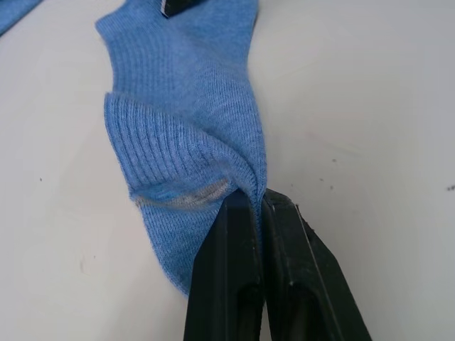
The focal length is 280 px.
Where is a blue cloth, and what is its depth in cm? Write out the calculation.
Pixel: (182, 115)
Edge pixels: (114, 149), (263, 140)
Apparent size = √((263 - 114)² + (149 - 140)²) = 149 px
True size ≈ 5.7 cm
Depth = focal length · true size / apparent size = 280 · 5.7 / 149 = 10.7 cm
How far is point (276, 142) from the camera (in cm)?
11.5
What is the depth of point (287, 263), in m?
0.061
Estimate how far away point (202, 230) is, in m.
0.093
